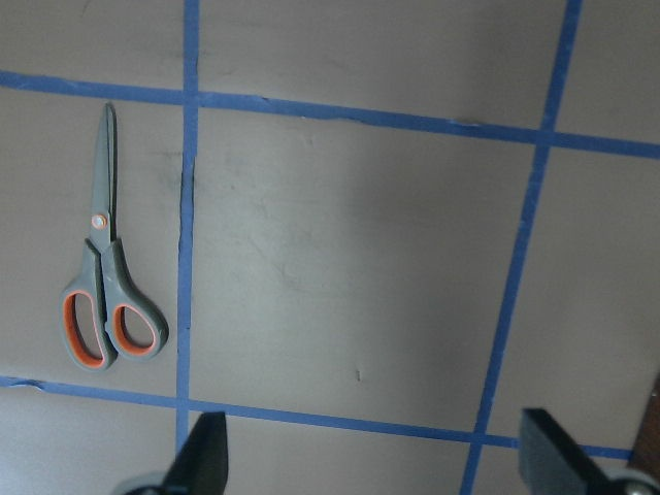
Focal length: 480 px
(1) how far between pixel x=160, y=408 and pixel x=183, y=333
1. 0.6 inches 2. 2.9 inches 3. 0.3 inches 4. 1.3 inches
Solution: 2. 2.9 inches
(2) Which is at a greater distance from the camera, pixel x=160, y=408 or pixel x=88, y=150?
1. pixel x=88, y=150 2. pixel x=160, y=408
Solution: 2. pixel x=160, y=408
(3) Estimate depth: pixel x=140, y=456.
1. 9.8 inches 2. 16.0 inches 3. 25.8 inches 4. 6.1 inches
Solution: 2. 16.0 inches
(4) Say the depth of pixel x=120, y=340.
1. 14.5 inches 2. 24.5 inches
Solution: 1. 14.5 inches
